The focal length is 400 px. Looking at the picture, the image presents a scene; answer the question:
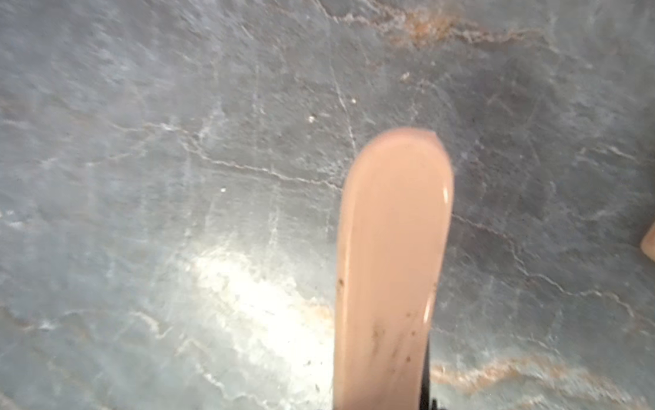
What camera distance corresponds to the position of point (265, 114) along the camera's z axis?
0.137 metres

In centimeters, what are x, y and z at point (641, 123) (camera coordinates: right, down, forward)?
(9.7, -2.3, 11.2)

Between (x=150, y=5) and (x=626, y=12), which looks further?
(x=150, y=5)

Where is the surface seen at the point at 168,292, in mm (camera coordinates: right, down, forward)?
(-57, 30, 153)

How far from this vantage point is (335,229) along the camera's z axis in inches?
5.37

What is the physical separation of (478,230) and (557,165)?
3.1 cm

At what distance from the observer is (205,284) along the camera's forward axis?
149mm

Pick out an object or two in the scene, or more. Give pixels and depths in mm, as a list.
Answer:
- peach-pink flat folded knife [390,265]: 79 mm
- grey marbled worktop [52,174]: 157 mm

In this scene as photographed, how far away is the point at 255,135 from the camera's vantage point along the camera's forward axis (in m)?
0.139

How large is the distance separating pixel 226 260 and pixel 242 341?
2.9 cm

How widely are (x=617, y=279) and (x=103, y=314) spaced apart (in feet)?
0.601

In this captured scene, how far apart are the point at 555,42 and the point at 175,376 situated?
0.562 ft

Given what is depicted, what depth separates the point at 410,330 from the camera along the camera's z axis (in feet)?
0.262

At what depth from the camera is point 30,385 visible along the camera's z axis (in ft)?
0.559

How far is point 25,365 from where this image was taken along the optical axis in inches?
6.69

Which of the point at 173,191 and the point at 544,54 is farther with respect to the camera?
the point at 173,191

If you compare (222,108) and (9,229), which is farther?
(9,229)

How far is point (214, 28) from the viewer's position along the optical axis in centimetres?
13.8
